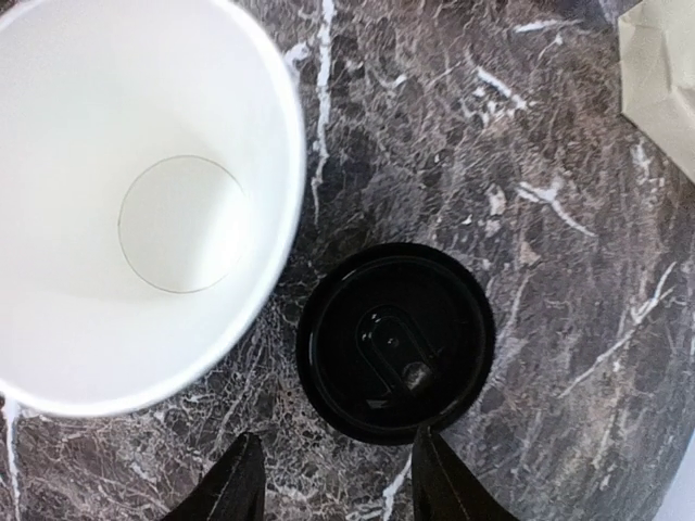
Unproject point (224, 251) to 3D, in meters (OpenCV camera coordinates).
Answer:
(-0.050, -0.004, 0.161)

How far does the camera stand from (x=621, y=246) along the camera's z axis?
209mm

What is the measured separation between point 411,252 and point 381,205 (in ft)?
0.104

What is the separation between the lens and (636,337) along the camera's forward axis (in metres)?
0.215

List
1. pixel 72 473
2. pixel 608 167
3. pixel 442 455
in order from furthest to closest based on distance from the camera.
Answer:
1. pixel 608 167
2. pixel 72 473
3. pixel 442 455

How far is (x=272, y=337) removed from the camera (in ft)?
0.544

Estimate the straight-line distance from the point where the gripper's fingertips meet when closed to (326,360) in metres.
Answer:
0.063

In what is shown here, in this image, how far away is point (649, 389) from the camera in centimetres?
22.2

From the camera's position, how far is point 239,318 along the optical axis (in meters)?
0.057

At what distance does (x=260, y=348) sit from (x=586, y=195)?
21.7 centimetres

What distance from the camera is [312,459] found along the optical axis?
0.170 m

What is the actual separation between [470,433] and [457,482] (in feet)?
0.461

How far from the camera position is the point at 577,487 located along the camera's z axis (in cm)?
20.8

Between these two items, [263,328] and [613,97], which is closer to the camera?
[263,328]

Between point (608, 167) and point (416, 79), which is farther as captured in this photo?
point (608, 167)

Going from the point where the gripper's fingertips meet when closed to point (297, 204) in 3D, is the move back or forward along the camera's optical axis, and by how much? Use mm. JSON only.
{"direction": "back", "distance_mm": 35}

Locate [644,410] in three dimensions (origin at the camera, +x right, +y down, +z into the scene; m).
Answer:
(0.259, 0.126, 0.221)

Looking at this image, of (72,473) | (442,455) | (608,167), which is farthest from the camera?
(608,167)

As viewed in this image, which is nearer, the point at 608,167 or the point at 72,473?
the point at 72,473

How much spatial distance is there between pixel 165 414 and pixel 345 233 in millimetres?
123

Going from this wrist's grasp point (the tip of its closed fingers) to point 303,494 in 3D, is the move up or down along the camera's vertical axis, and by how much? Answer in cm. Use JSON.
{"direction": "down", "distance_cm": 7.1}

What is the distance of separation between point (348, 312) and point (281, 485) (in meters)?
0.099

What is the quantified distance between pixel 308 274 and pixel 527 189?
132 mm

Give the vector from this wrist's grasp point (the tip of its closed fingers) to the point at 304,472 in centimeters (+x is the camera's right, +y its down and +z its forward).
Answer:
(-1.7, 5.6, 7.5)

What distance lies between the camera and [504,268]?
0.618 feet

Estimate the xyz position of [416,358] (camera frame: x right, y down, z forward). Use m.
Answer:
(0.038, 0.046, 0.170)

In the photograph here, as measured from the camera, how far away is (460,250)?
0.601ft
